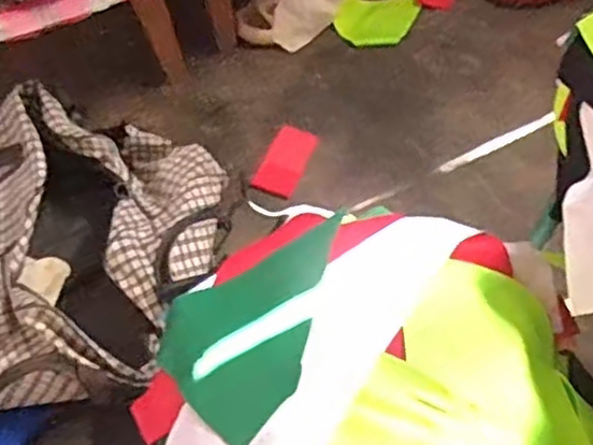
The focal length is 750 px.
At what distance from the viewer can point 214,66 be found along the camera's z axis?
1.295 m

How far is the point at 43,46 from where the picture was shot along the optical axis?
45.93 inches

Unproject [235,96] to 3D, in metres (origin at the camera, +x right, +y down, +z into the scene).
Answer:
(-0.102, -0.213, 1.274)

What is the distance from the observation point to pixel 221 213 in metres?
1.136

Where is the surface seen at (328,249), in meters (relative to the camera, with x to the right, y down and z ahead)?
(0.029, 0.025, 0.689)

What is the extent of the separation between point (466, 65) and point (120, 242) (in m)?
0.670

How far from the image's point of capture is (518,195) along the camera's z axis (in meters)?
1.112

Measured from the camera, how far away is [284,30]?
4.341 feet

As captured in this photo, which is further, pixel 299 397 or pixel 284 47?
pixel 284 47

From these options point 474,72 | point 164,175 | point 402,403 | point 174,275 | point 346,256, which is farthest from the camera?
point 474,72

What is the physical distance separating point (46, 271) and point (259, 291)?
54.0 centimetres

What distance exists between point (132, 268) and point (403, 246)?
438 millimetres

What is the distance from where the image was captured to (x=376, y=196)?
117.9 cm

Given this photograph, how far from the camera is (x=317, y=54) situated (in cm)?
133.1

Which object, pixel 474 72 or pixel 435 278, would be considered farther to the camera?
pixel 474 72

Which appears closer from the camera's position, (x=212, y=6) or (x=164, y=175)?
(x=164, y=175)

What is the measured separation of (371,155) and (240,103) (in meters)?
0.239

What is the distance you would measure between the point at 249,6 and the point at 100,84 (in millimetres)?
319

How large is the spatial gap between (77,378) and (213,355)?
1.103 ft

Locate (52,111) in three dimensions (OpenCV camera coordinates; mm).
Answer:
(-361, -164, 1117)

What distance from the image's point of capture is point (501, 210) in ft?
3.631

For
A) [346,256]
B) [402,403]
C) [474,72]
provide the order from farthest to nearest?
[474,72] → [346,256] → [402,403]

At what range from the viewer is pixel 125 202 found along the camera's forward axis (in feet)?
3.513
